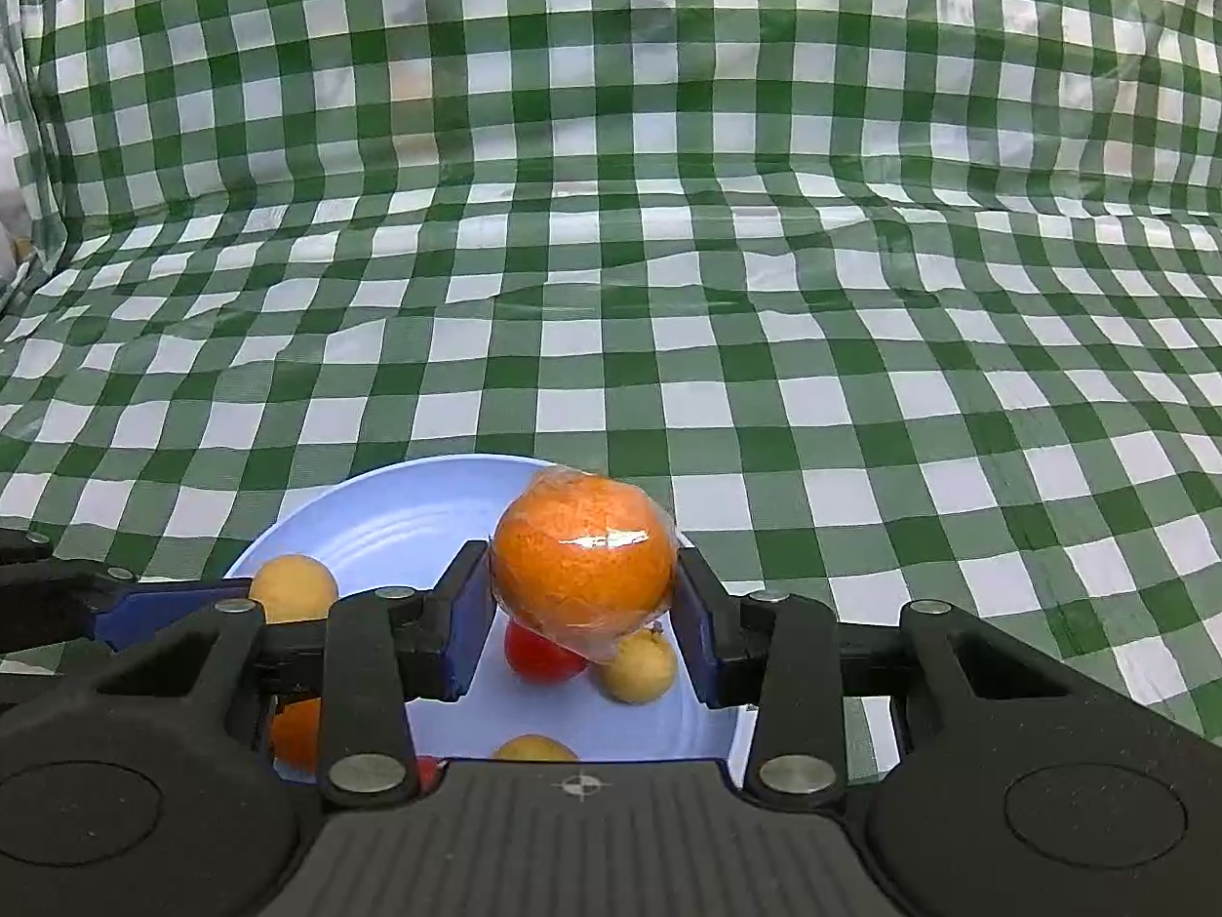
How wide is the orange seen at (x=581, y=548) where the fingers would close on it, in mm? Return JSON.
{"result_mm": 35}
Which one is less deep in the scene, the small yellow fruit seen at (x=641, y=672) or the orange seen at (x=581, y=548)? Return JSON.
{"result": "orange"}
